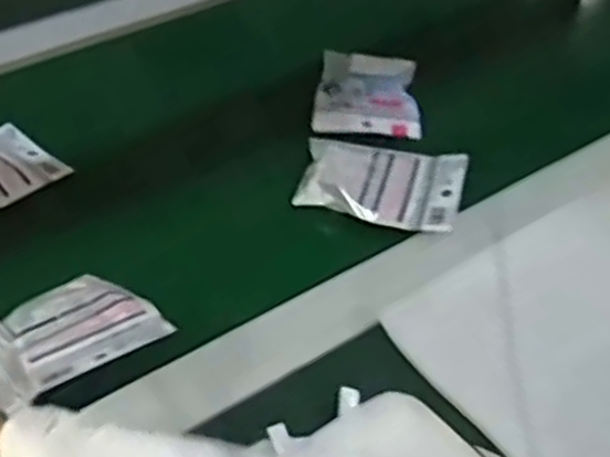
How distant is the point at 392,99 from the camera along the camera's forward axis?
31.59 inches

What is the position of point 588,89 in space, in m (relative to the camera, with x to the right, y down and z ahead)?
(0.438, -0.219, 1.361)

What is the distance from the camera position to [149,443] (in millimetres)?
378

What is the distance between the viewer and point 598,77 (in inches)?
51.95

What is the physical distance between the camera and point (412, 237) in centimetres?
69.0

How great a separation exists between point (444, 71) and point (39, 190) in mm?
1093

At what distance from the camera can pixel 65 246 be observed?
2.206 feet

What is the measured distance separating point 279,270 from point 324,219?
0.059 m

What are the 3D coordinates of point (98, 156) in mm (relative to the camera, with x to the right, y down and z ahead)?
(-183, -64, 711)

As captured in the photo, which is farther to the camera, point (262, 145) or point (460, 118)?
point (460, 118)

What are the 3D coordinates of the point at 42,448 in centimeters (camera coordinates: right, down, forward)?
(-11.9, 10.0, 36.4)

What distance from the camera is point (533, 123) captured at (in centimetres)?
153.5

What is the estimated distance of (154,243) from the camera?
0.684m

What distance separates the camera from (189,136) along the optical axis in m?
0.694

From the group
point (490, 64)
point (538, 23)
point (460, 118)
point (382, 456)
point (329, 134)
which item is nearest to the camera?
point (382, 456)

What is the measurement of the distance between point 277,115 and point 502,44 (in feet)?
2.057

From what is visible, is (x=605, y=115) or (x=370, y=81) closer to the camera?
(x=370, y=81)

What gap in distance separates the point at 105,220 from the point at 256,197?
130mm

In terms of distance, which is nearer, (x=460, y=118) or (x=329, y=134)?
(x=329, y=134)

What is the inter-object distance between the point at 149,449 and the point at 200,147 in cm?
36.5

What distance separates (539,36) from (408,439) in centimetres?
98.3

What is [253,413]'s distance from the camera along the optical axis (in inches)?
21.39

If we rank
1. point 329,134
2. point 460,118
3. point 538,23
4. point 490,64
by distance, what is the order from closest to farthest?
point 329,134 → point 538,23 → point 490,64 → point 460,118
